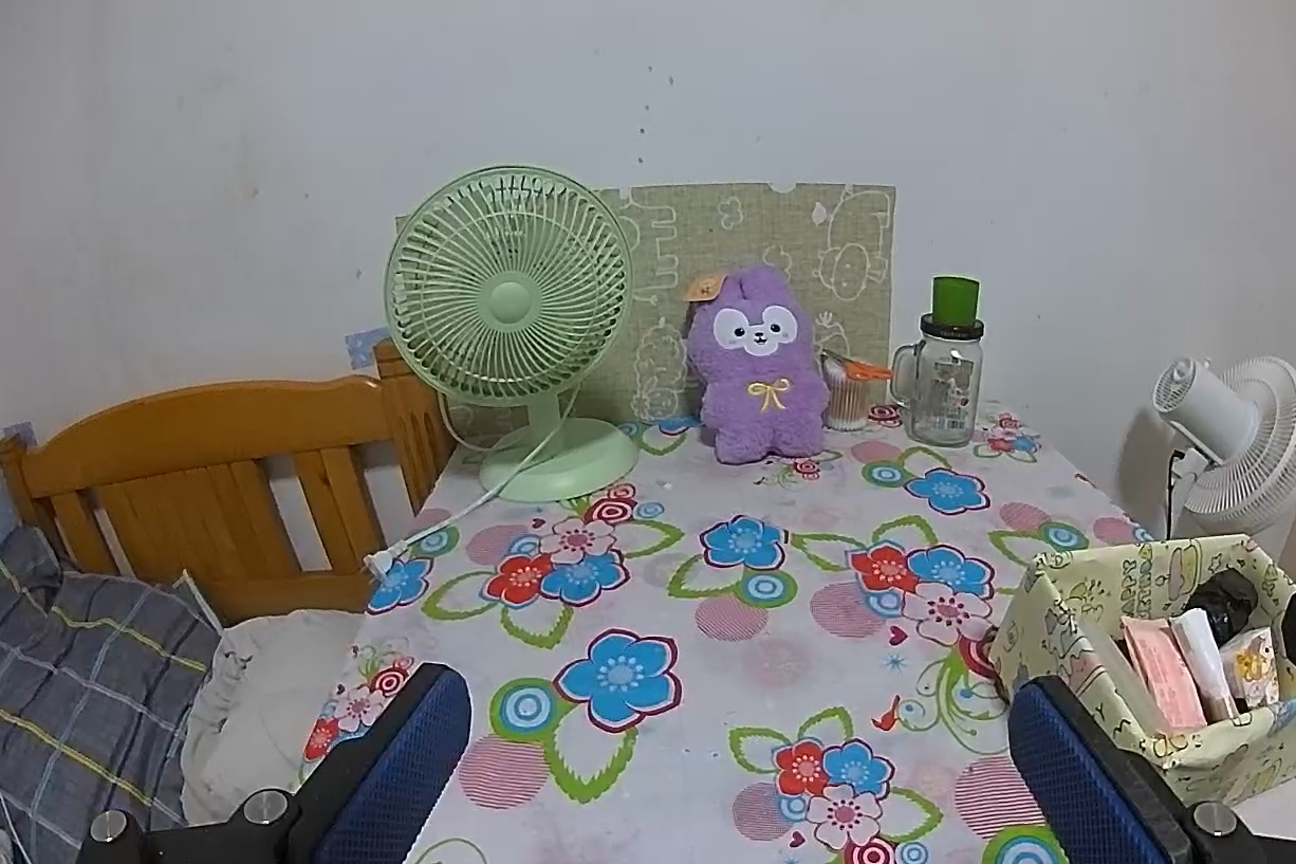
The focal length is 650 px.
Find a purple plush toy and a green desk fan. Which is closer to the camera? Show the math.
Purple plush toy: at (748, 338), depth ≈ 68.5 cm
Green desk fan: at (507, 272), depth ≈ 48.9 cm
Comparison: 48.9 < 68.5
Closer: green desk fan
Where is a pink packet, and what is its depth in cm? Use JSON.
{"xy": [1153, 649], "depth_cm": 32.6}
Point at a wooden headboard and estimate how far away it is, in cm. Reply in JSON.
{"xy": [179, 482], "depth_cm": 68.6}
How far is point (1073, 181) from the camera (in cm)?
73.2
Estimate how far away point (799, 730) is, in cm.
37.9
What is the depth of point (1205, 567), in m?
0.365
